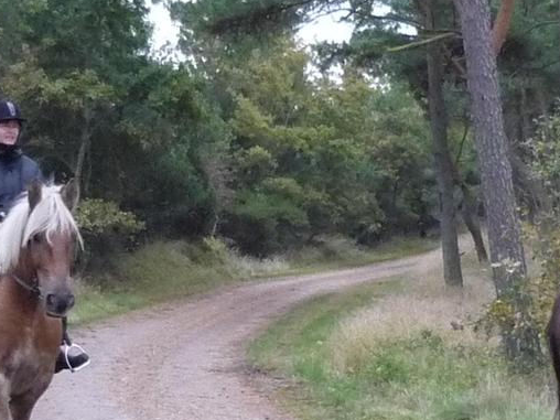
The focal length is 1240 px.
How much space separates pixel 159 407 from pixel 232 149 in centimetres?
3560

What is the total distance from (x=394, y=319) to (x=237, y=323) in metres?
5.93

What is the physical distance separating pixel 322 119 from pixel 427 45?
26071 millimetres

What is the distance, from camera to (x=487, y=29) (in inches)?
636

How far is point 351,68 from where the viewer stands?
3341 centimetres

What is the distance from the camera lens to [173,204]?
1458 inches

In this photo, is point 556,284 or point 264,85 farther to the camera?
point 264,85

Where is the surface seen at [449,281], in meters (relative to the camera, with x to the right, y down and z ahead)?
(4.25, 1.80, 30.84)

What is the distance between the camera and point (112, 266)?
3425 centimetres

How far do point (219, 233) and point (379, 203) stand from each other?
716 inches

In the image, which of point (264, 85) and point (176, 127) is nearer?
point (176, 127)

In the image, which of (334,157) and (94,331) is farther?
(334,157)

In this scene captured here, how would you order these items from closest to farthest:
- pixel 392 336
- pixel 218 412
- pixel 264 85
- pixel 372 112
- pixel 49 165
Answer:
1. pixel 218 412
2. pixel 392 336
3. pixel 49 165
4. pixel 264 85
5. pixel 372 112

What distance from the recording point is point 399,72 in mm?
33858

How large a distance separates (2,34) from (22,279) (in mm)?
23334

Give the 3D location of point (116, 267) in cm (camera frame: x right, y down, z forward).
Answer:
(-446, 158, 3430)

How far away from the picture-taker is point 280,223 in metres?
51.3

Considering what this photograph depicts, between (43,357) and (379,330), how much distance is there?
33.0 ft

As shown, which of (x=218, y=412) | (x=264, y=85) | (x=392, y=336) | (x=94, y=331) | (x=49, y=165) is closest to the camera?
(x=218, y=412)

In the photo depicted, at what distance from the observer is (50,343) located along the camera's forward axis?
9.58m

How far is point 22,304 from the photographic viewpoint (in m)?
9.43

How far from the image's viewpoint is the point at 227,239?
46.9 m

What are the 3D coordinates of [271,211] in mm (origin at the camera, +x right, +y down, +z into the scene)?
(-313, 51, 49069)
